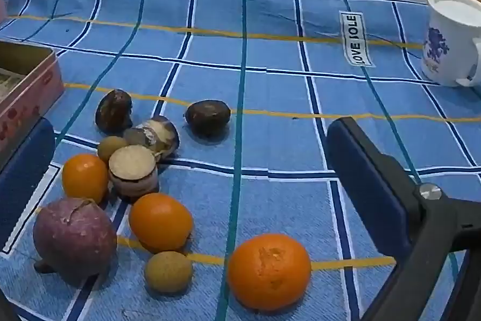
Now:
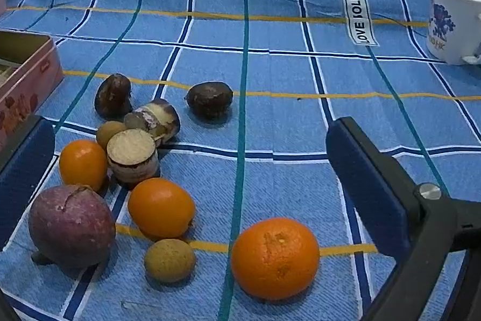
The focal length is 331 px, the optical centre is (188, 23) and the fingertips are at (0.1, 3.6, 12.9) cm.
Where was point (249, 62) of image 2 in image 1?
[247, 80]
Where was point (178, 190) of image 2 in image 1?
[176, 205]
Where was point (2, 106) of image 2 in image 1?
[5, 117]
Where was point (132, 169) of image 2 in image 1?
[133, 184]
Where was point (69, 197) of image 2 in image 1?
[74, 210]
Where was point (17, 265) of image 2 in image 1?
[19, 273]
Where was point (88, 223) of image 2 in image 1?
[92, 236]
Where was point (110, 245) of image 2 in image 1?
[111, 256]
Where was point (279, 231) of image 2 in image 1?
[273, 246]
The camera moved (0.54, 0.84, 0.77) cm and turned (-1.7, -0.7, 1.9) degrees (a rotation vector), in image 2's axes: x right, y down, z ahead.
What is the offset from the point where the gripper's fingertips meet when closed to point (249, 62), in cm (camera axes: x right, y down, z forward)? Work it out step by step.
Same point in image 1: (247, 80)
Lens distortion: small
Corrected for the turn = (247, 80) rotated by (1.7, 0.7, -1.9) degrees = (253, 68)
Parallax in y = 68 − 62 = 6 px, too small to triangulate
Depth by eye ≈ 35.2 cm
Right of the camera = (x − centre x) × depth / focal length = (249 − 188) × 35.2 / 331 = 6.5 cm
Down from the camera = (y − centre y) × depth / focal length = (62 − 23) × 35.2 / 331 = 4.1 cm
Offset = (right, down, depth) − fingertips = (6.5, 4.1, 35.2) − (0.1, 3.6, 12.9) = (6.4, 0.5, 22.3) cm
Between the fingers? no
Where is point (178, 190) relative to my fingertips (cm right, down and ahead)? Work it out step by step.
Same point in image 1: (176, 205)
Lens distortion: too large to triangulate
Depth by eye ≈ 17.5 cm
Right of the camera ≈ -0.6 cm
Down from the camera ≈ 9.7 cm
Offset = (right, down, depth) − fingertips = (-0.6, 9.7, 17.5) − (0.1, 3.6, 12.9) = (-0.7, 6.1, 4.6) cm
Between the fingers? no
